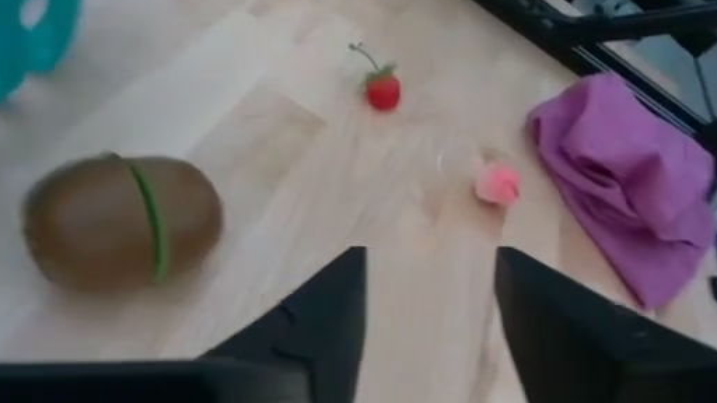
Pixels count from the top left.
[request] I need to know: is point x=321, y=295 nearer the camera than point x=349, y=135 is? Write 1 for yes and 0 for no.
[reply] 1
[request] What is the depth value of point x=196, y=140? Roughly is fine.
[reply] 25 centimeters
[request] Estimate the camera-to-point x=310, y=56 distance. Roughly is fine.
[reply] 32 centimeters
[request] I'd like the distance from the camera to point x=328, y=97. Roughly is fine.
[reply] 30 centimeters
